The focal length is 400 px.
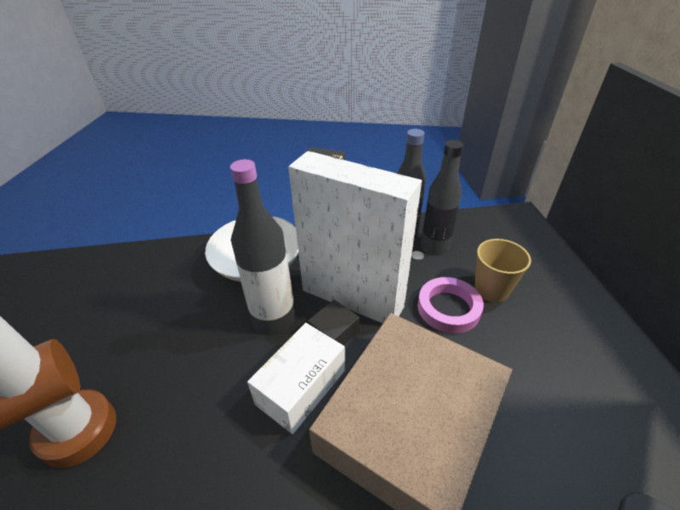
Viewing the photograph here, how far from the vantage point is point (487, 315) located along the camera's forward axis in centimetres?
69.5

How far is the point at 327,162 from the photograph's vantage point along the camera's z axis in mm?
575

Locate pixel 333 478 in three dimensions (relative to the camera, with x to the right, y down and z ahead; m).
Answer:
(-0.008, 0.285, 0.506)

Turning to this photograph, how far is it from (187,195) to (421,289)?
2.316m

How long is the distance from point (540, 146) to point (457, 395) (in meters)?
2.264

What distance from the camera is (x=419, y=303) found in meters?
0.697

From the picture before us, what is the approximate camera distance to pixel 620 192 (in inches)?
30.16

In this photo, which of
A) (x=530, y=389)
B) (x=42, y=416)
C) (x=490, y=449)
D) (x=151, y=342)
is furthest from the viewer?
(x=151, y=342)

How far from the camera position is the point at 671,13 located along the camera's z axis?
50.21 inches

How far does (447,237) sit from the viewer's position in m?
0.783

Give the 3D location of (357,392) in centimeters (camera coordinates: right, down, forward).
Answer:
(2.3, 17.8, 51.6)

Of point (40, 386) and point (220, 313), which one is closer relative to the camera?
point (40, 386)

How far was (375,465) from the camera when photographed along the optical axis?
44.9cm

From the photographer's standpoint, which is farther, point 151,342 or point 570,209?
point 570,209

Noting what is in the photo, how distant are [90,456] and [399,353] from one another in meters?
0.435

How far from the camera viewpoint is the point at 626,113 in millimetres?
735

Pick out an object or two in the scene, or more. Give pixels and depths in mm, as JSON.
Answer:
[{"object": "box", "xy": [336, 322], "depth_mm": 642}, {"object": "cup", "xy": [502, 260], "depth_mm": 730}]

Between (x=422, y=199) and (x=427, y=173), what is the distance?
2.127 m
